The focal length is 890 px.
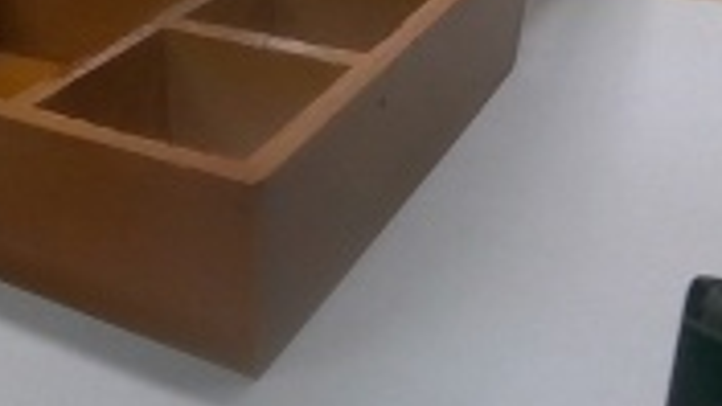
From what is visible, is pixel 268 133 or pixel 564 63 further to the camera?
pixel 564 63

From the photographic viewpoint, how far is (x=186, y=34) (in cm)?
23.2

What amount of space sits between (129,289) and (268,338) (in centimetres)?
3.4

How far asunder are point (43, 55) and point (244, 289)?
0.645 feet

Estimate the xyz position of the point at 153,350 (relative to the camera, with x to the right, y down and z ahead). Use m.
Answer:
(-0.048, 0.034, 0.199)

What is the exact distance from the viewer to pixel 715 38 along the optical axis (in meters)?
0.368

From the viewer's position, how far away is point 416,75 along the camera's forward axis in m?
0.238

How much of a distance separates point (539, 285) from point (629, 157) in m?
0.073

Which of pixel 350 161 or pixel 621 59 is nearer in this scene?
pixel 350 161

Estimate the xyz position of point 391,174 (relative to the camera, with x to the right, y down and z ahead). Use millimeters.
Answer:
(7, -7, 241)

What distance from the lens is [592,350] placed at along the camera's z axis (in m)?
0.208

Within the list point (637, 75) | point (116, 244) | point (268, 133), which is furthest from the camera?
point (637, 75)

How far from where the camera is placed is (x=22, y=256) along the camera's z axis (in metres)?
0.209

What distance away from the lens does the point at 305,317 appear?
21.0 cm

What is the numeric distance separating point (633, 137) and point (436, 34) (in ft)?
0.278

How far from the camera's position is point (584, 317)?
0.218 m

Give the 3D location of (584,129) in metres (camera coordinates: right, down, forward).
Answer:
(0.068, -0.023, 0.301)

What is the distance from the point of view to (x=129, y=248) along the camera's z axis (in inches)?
7.54

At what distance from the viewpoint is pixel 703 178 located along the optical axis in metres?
0.276

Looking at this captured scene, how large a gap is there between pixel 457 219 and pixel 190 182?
0.098 metres

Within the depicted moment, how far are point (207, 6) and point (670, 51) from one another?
0.186 meters

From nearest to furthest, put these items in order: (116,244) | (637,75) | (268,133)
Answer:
(116,244)
(268,133)
(637,75)
